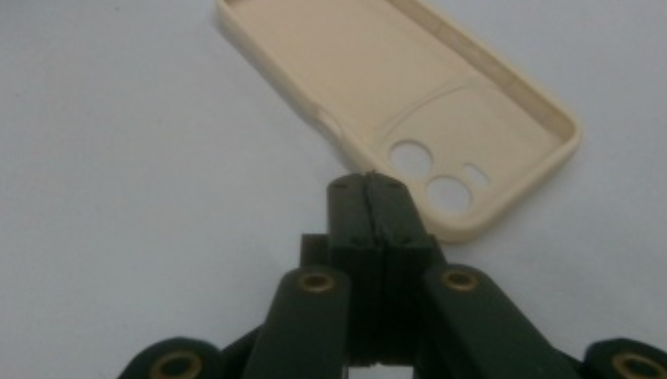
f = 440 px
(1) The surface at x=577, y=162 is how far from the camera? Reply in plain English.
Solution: Maybe 18.0 centimeters.
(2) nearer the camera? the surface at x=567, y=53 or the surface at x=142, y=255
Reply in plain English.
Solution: The surface at x=142, y=255, it seems.
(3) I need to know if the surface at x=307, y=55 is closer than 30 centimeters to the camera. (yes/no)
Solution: Yes.
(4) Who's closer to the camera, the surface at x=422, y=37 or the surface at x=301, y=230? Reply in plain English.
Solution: The surface at x=301, y=230 is closer.
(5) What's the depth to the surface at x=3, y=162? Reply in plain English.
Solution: It's roughly 17.3 centimeters from the lens.
